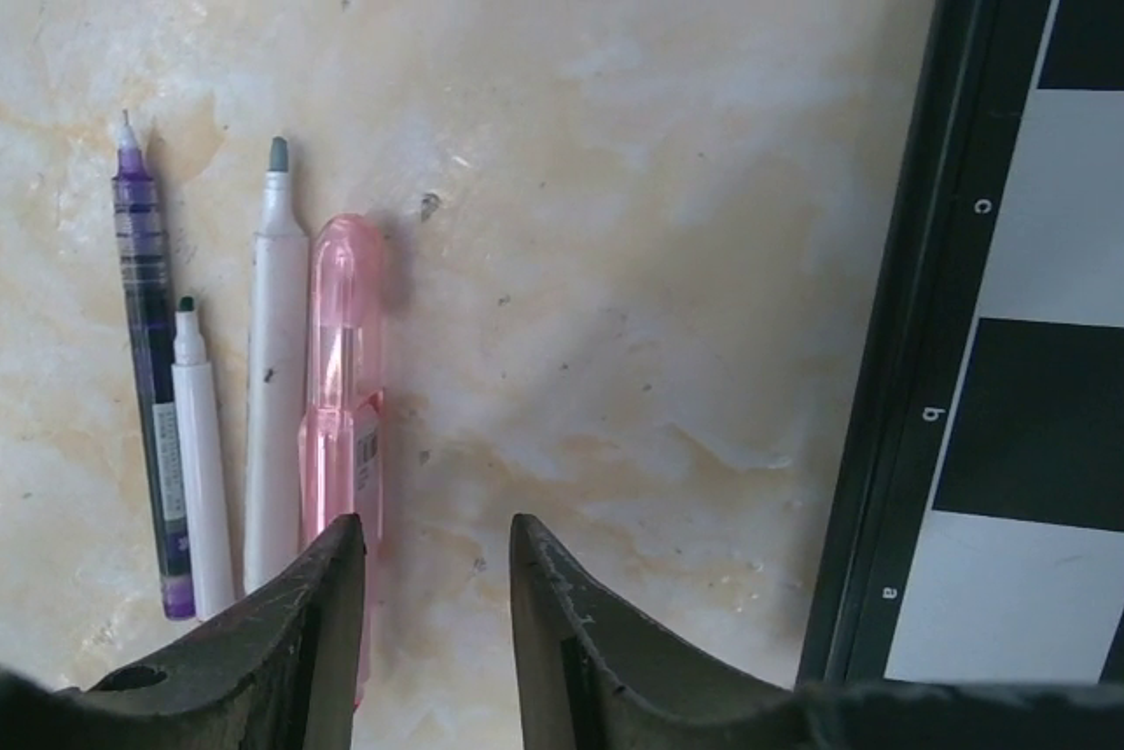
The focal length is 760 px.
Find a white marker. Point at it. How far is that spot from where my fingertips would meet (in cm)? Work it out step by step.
Where the fingertips would meet: at (438, 527), depth ≈ 14.9 cm
White marker: at (280, 250), depth ≈ 16.2 cm
Ahead = object depth − fingertip depth = 16.2 − 14.9 = 1.3 cm
Right of the fingertips ≈ -3.4 cm
Down from the fingertips ≈ -5.7 cm
Total distance = √(ahead² + right² + down²) = √(1.3² + (-3.4)² + (-5.7)²) = 6.8 cm
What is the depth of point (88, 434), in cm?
19.6
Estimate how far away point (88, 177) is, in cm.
17.6
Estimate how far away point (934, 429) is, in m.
0.13
